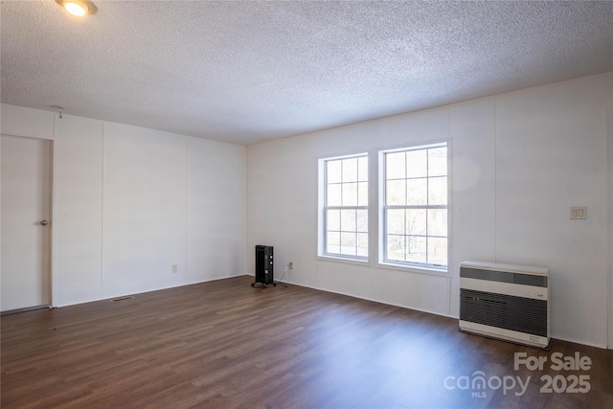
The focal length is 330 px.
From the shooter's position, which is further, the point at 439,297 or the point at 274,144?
the point at 274,144

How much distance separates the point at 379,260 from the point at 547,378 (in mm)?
2349

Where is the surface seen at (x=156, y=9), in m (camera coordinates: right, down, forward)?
(-0.98, -1.28, 2.13)

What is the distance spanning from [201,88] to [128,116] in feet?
5.73

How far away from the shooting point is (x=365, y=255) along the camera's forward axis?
4.96m

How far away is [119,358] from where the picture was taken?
113 inches

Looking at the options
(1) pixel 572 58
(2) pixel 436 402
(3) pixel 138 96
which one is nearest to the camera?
(2) pixel 436 402

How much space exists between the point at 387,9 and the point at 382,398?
262cm

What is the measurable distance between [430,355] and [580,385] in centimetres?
106

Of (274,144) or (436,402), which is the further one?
(274,144)

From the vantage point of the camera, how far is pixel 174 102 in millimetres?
3949

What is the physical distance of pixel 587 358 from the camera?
9.39ft

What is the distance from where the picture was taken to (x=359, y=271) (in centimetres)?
489

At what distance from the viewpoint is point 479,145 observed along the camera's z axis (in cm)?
380

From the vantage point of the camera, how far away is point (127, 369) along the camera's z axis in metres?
2.67

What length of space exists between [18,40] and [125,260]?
3.32m

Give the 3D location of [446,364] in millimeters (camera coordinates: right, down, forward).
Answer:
(1185, 1351, 2756)

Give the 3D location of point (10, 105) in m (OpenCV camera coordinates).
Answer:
(-3.70, -1.23, 4.07)

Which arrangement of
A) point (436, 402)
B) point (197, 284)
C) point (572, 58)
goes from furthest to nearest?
1. point (197, 284)
2. point (572, 58)
3. point (436, 402)

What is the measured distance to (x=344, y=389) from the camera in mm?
2379

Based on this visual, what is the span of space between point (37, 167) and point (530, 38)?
18.7 ft

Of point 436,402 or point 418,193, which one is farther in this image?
point 418,193

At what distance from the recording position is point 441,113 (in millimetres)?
4109
